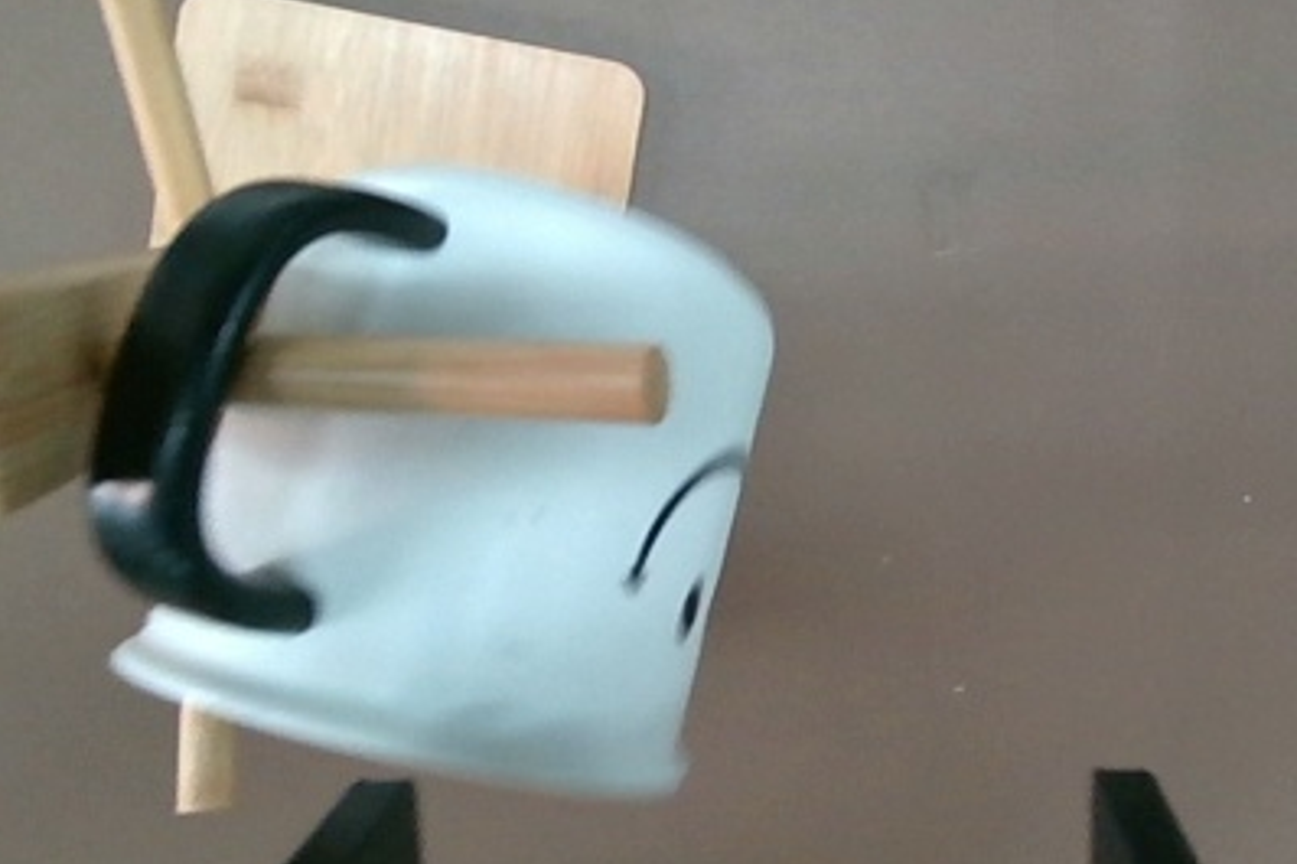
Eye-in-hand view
### If someone looked at this image through the back of the sheet, on which side of the handle at pixel (213,282) would they see the cup at pixel (464,598), right or left?
left

### Hit the handle at pixel (213,282) sideways toward the nearest side edge of the frame. Which way is that, left or right?
left

